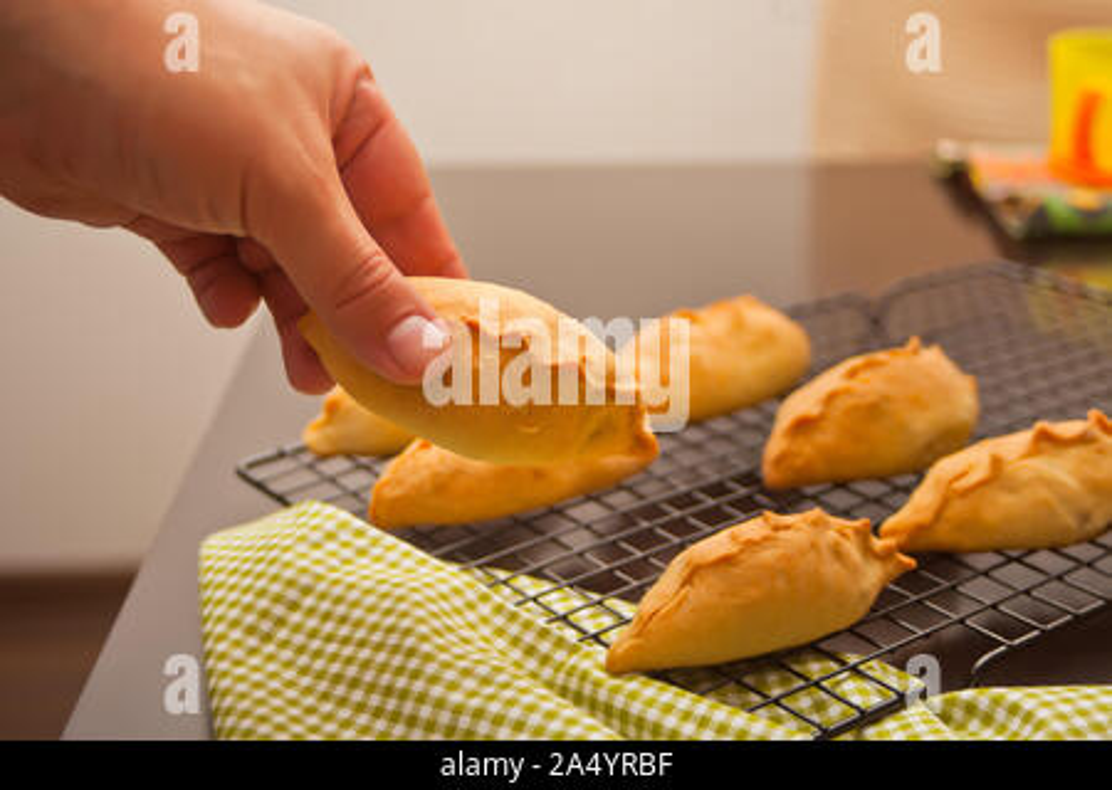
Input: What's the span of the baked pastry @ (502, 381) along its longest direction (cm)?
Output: Maybe 10.3 cm.
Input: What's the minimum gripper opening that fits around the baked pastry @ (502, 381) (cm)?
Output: I'd put it at 5.1 cm.
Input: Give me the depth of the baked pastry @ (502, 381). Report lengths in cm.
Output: Depth: 59.1 cm.
